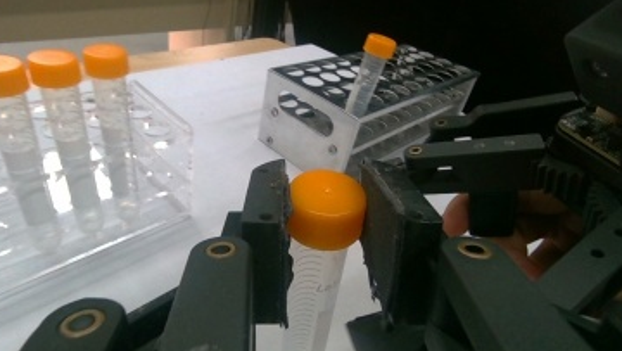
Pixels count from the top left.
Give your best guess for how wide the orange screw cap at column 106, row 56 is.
20 mm.

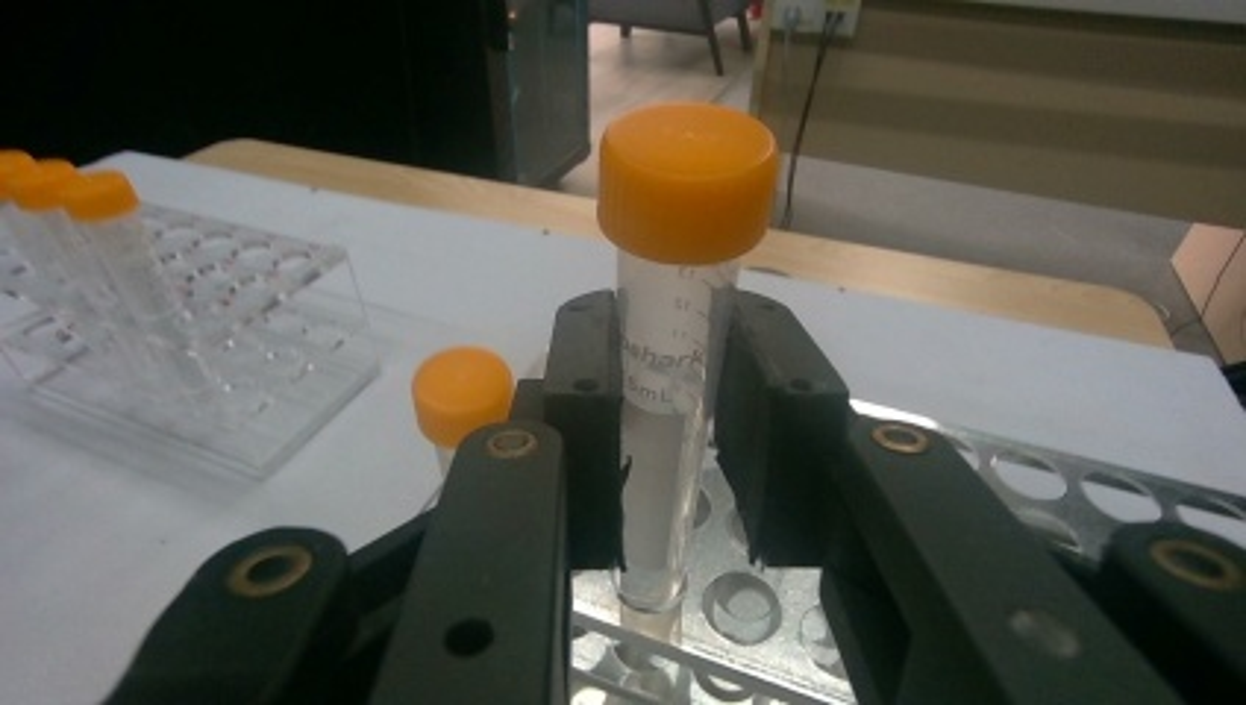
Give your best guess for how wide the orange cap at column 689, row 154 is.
18 mm.

